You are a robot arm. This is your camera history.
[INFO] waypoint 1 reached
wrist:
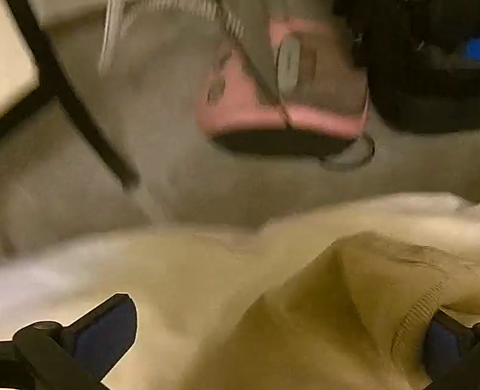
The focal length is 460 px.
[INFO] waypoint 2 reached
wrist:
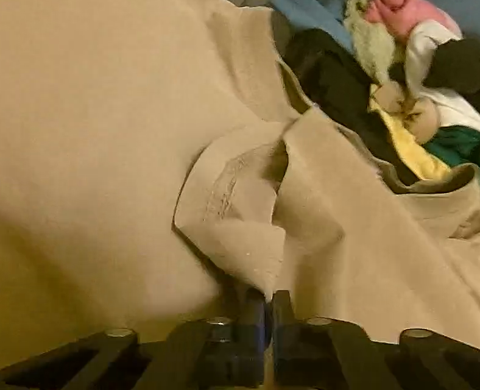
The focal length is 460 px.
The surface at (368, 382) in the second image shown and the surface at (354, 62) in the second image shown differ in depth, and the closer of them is the surface at (368, 382) in the second image shown.
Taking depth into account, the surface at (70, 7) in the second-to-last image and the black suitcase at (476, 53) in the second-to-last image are 40 inches apart.
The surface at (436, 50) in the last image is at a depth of 31 inches.
